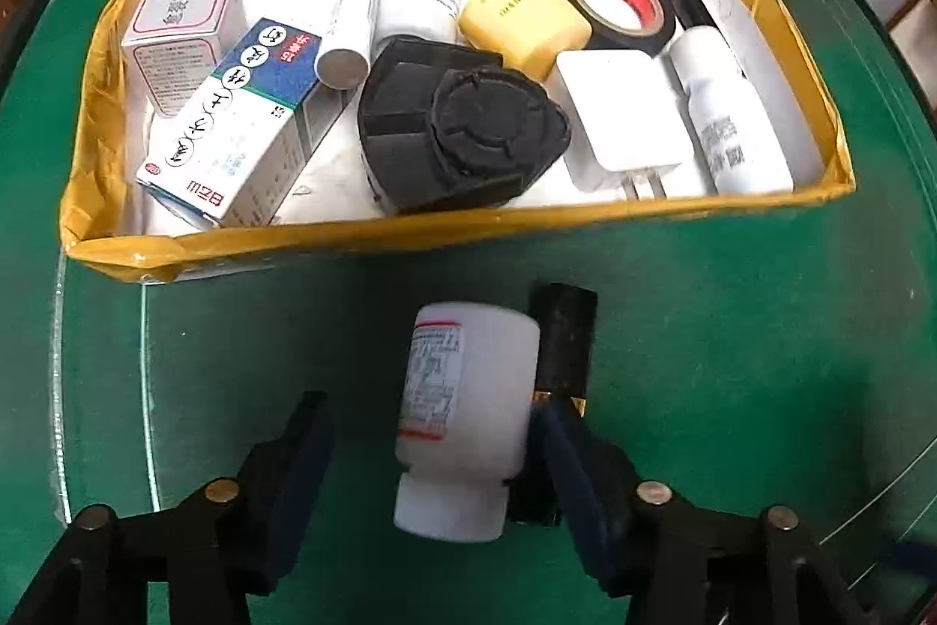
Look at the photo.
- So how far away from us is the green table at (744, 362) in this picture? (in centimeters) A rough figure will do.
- 15 centimeters.
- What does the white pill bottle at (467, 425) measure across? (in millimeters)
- 33 millimeters.
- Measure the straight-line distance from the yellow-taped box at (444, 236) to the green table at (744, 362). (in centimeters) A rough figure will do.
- 13 centimeters.
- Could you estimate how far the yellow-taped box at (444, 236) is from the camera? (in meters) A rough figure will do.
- 0.12 meters.
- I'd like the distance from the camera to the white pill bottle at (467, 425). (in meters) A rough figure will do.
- 0.11 meters.
